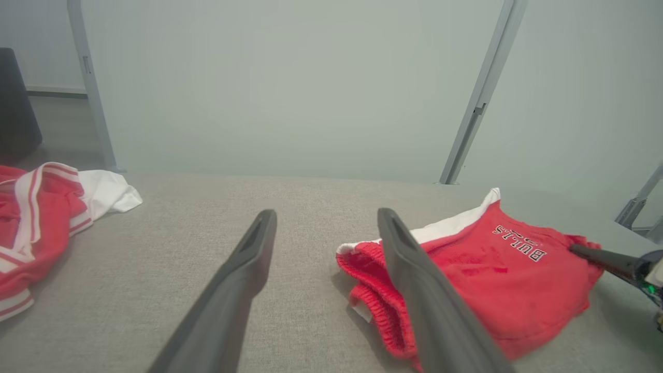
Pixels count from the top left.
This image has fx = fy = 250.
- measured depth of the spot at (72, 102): 185.0 cm.
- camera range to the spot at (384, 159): 76.0 cm.
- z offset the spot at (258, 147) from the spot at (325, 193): 28.5 cm.
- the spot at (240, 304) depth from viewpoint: 6.9 cm.
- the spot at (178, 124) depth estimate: 61.4 cm.
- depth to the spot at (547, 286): 23.8 cm.
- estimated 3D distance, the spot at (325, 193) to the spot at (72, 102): 256.8 cm.
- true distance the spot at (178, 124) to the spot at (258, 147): 19.6 cm.
